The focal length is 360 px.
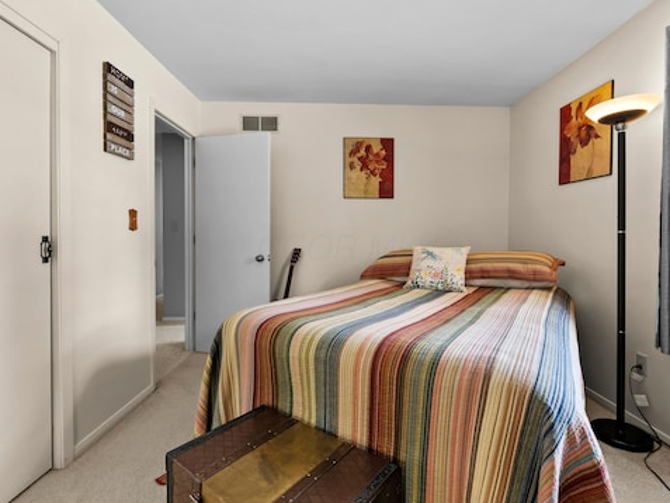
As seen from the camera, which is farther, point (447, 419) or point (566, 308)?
point (566, 308)

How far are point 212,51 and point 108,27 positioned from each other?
23.7 inches

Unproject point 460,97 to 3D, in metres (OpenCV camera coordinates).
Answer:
(1.13, -1.38, 3.14)

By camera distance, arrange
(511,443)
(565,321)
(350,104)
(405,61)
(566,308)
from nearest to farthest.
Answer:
(511,443) → (565,321) → (566,308) → (405,61) → (350,104)

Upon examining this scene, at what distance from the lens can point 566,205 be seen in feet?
8.48

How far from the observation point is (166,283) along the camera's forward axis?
4.63m

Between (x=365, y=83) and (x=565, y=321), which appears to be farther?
(x=365, y=83)

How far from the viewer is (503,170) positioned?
11.1 feet

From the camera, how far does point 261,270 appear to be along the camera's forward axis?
316 centimetres

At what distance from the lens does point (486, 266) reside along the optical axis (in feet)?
8.19

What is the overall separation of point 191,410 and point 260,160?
1.97 metres

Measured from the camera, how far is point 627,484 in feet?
4.94

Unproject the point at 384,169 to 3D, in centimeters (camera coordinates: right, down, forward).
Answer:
(48, -79, 337)

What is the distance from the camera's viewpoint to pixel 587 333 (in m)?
2.39

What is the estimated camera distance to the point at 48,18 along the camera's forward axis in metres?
1.59

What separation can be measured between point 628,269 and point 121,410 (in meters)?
3.07

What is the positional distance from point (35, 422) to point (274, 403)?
1.08 meters

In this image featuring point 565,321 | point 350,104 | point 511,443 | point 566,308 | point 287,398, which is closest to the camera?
point 511,443

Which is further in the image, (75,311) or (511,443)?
(75,311)

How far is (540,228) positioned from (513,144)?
92 centimetres

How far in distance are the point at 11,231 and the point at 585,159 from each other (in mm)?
3186

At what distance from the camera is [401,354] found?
114cm

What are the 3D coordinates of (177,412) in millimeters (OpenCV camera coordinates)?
(-945, 970, 2200)
